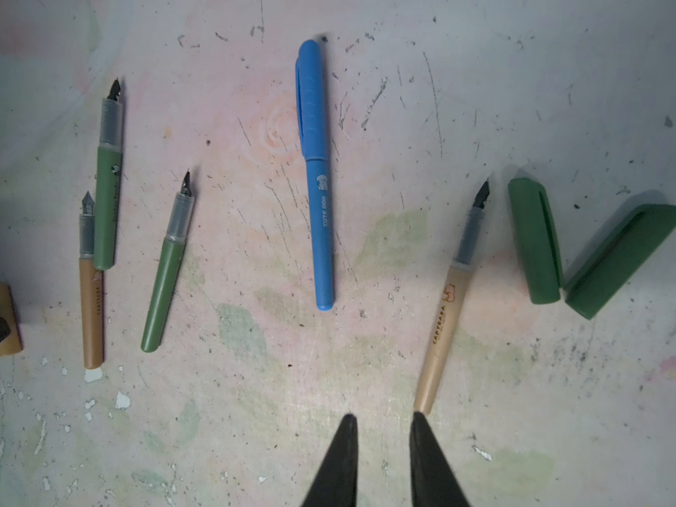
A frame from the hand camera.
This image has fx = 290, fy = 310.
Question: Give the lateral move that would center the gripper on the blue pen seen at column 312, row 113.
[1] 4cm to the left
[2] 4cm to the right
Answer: [1]

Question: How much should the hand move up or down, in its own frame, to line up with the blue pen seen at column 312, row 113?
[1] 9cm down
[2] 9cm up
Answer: [2]

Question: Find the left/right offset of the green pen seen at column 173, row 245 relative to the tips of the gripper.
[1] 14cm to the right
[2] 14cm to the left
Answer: [2]

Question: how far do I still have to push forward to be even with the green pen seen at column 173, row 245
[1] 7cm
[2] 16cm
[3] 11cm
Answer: [3]

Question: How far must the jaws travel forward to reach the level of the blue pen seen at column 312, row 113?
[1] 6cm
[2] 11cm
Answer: [2]

